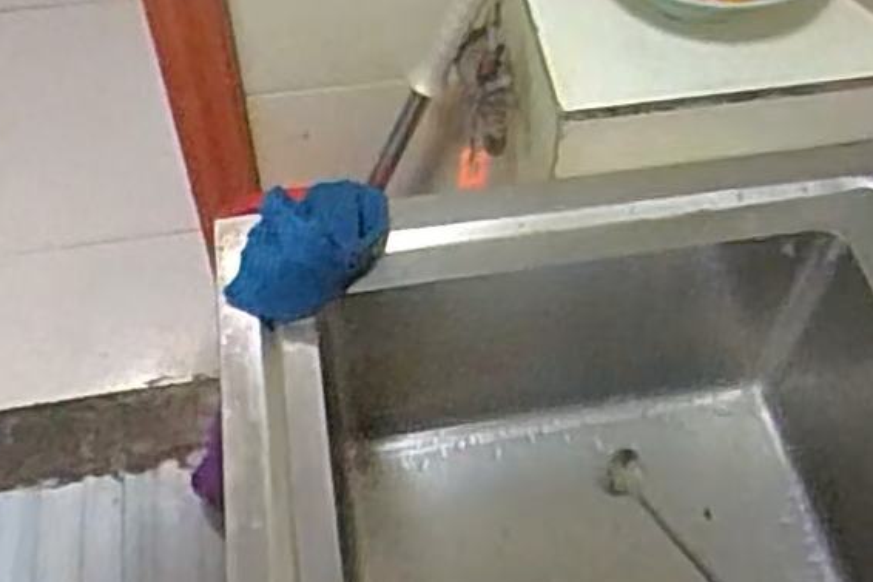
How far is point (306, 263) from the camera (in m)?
0.738
